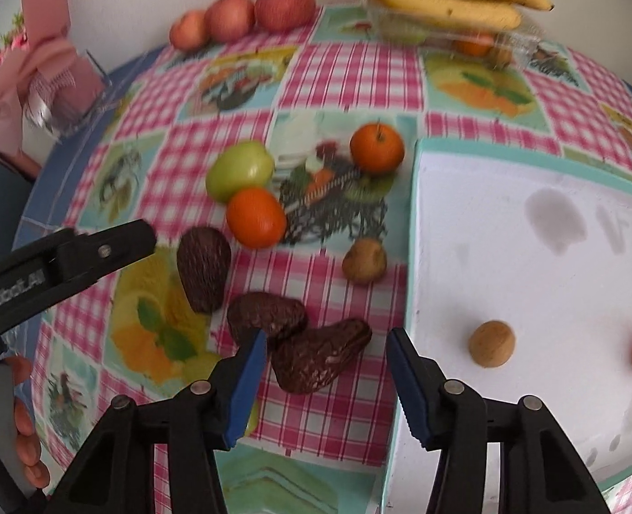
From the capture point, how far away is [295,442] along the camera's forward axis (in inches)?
5.67

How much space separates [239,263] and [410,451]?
163 millimetres

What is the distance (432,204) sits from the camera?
16.8cm

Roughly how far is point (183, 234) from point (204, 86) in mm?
206

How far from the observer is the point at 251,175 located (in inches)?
6.78

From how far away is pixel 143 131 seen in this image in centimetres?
26.3

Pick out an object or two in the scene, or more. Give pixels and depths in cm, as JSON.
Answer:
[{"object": "green fruit", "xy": [240, 171], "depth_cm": 17.0}, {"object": "small brown fruit", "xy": [364, 260], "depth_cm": 14.8}, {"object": "round brown fruit", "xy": [491, 343], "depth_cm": 11.8}]

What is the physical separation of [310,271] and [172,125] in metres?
0.227

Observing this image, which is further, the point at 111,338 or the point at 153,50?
the point at 153,50

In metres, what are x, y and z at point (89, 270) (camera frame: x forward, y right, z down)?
(0.082, -0.088, 0.005)

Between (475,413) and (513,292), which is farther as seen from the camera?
(513,292)

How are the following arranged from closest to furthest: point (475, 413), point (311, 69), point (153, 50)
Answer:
point (475, 413)
point (311, 69)
point (153, 50)

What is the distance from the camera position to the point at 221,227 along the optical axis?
199mm

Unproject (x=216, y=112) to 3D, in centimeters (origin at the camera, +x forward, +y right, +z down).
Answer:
(23.8, -9.9, -14.2)

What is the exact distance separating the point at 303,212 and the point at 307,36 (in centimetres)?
25.2

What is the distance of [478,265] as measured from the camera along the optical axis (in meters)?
0.150

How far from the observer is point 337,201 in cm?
18.6

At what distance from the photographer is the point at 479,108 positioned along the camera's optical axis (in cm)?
17.9
